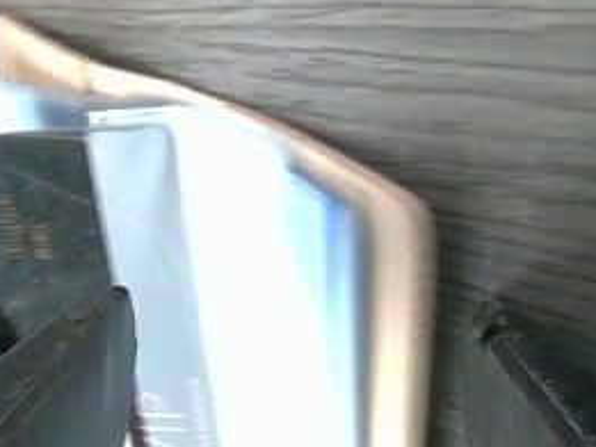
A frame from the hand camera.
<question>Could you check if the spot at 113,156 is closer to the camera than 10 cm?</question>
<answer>nope</answer>
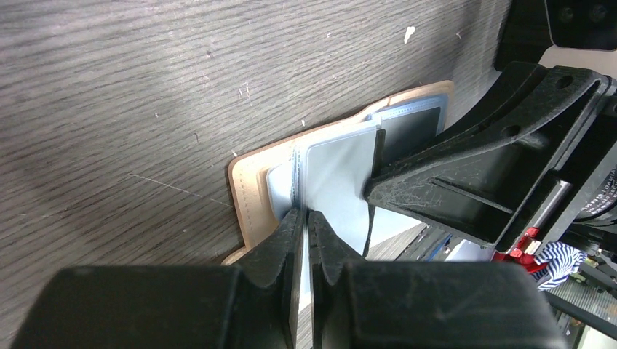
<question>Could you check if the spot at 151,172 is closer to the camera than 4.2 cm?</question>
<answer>nope</answer>
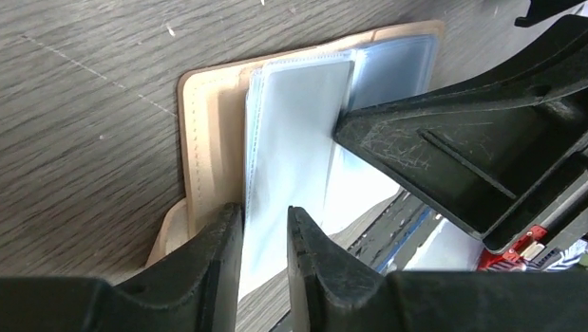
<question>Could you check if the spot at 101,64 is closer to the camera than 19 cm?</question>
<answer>yep</answer>
